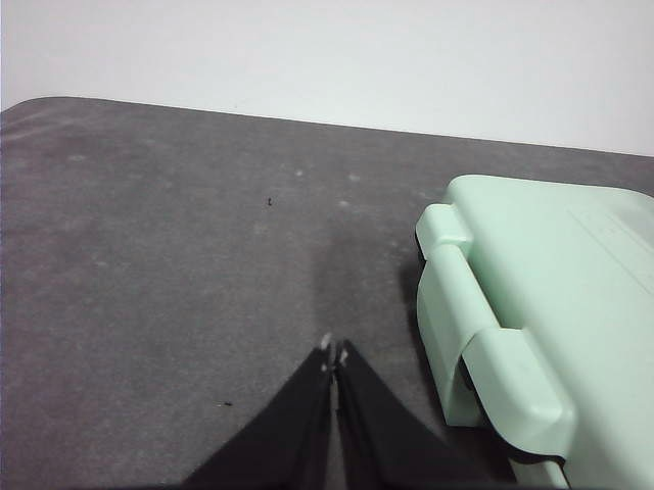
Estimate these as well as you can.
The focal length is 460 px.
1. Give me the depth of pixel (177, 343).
Approximately 287 millimetres.
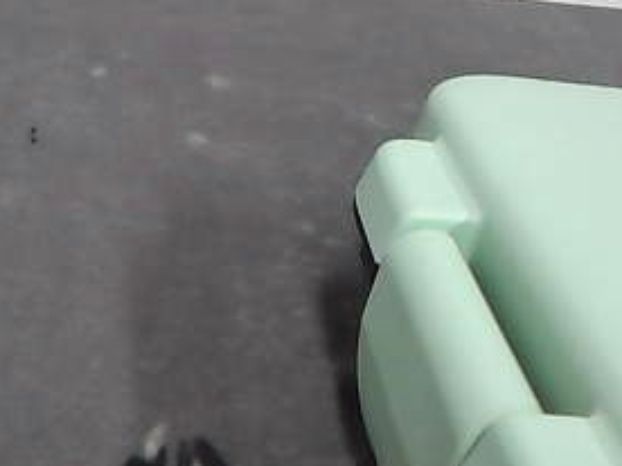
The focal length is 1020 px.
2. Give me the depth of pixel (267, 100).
Approximately 527 millimetres.
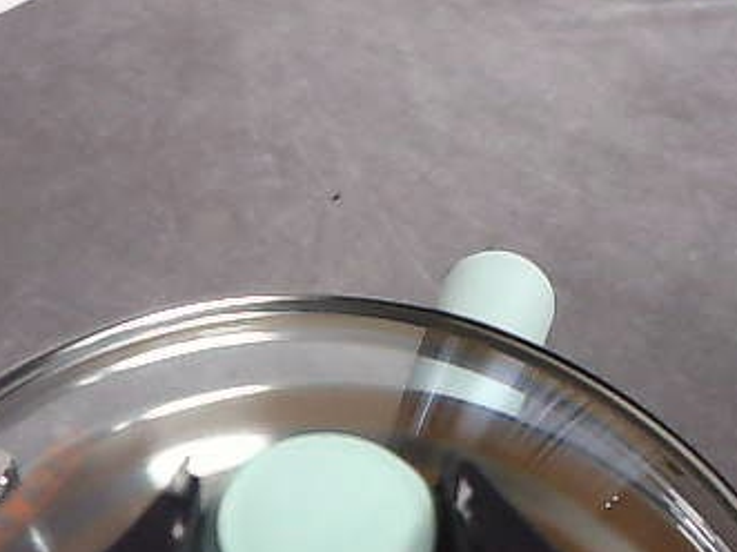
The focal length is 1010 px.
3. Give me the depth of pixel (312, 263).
Approximately 465 millimetres.
